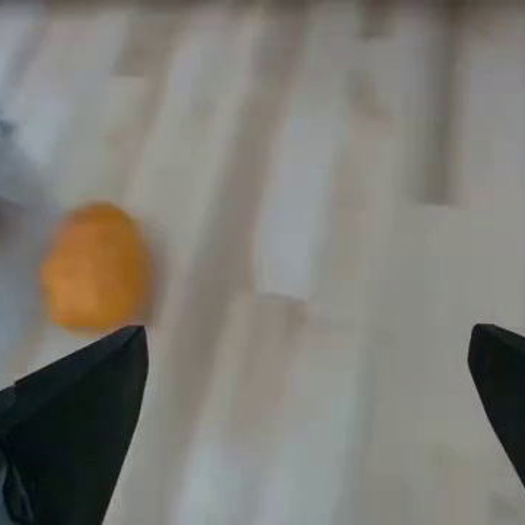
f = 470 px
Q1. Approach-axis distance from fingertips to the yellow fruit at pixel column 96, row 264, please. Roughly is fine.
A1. 17 centimetres in the pointing direction.

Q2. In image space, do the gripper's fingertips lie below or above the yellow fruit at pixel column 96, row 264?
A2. In the 2D image, the gripper's fingertips are below the yellow fruit at pixel column 96, row 264.

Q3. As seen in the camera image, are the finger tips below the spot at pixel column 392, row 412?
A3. No.

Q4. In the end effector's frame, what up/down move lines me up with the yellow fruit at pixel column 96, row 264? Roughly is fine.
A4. Move the gripper 4 centimetres down.

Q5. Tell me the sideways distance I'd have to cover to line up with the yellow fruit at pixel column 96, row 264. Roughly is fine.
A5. Should be 11 centimetres to the left.

